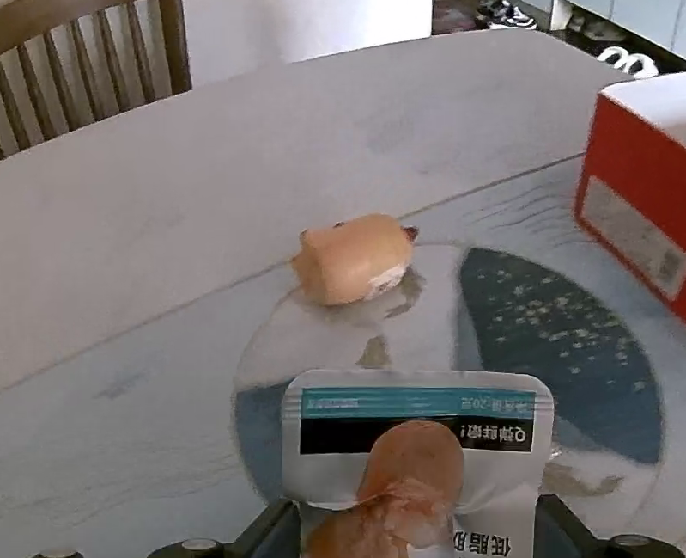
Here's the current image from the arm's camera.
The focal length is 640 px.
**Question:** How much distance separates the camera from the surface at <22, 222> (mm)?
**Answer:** 498 mm

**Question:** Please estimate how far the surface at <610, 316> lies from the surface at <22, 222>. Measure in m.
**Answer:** 0.463 m

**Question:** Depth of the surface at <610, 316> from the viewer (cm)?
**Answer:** 38.7 cm

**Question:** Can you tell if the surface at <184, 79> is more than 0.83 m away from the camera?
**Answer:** yes

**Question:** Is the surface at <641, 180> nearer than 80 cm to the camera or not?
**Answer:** yes

